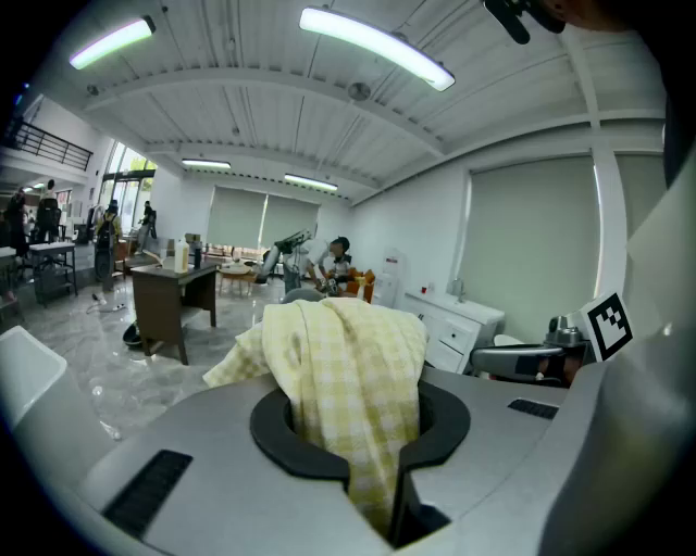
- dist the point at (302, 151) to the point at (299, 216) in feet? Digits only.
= 6.7
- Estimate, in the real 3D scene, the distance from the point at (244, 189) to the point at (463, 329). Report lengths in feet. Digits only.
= 18.1
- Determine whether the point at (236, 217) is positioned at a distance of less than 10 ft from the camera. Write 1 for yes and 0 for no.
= 0
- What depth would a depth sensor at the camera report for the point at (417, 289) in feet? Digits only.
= 7.9
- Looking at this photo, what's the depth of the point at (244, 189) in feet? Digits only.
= 12.3
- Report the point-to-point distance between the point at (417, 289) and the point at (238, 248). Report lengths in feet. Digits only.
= 15.0
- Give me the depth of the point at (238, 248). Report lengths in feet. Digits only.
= 13.2
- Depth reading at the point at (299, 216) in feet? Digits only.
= 14.6
